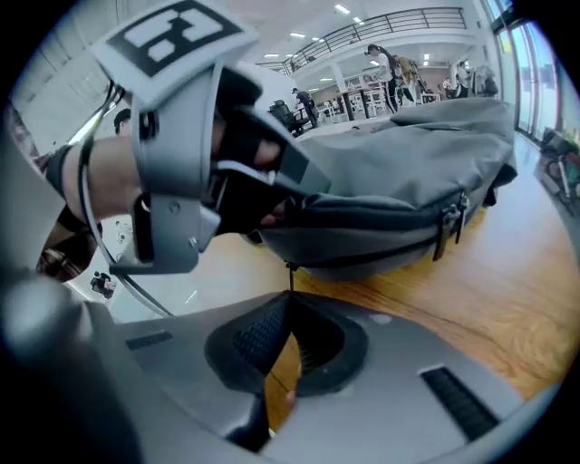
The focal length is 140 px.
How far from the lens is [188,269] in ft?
0.34

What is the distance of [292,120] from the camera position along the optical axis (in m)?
2.91

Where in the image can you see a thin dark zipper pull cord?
(290, 277)
